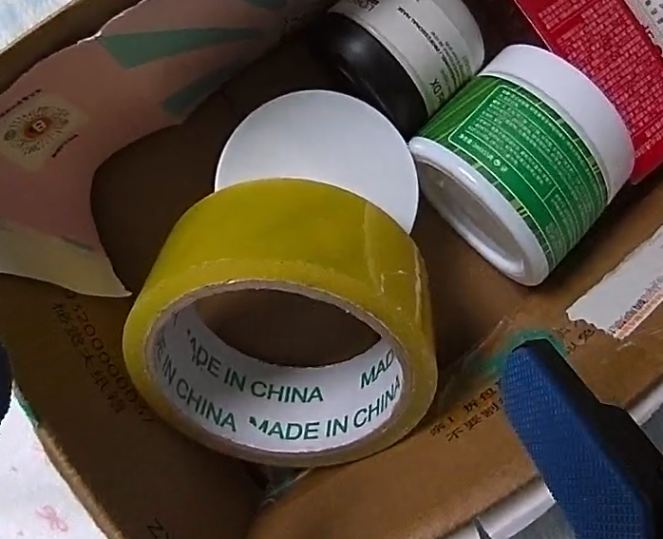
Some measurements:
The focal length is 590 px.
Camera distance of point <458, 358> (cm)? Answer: Around 21.9 cm.
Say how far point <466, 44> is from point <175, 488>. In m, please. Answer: Approximately 0.176 m.
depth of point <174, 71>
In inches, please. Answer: 7.4 in or so.
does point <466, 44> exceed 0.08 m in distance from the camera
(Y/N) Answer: Y
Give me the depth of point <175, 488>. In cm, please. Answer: Somewhere near 17.3 cm.
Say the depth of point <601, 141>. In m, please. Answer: It's 0.173 m away.
